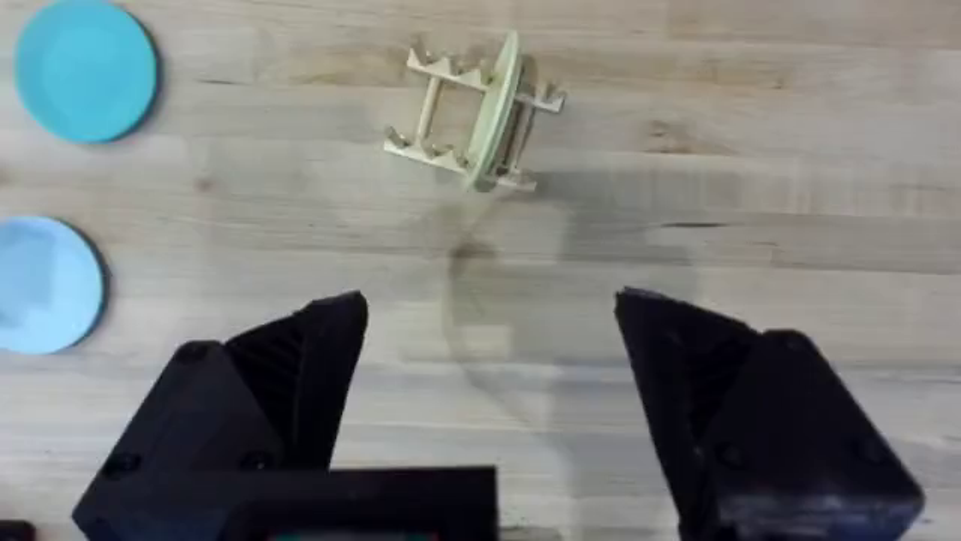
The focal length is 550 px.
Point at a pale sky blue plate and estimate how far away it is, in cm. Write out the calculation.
Position in the image: (44, 283)
Edges: (54, 220), (54, 352)
Apparent span = 352 − 220 = 132 px
True span ≈ 11.0 cm
Depth = focal length × true span ÷ apparent span = 550 × 11.0 ÷ 132 = 45.8 cm
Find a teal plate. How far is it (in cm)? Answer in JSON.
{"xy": [86, 68], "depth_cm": 44.5}
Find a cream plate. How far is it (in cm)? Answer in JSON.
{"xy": [496, 104], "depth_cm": 33.6}
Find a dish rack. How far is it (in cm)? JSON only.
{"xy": [436, 122], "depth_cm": 44.9}
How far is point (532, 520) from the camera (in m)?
0.472
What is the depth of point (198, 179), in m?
0.454
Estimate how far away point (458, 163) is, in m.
0.437
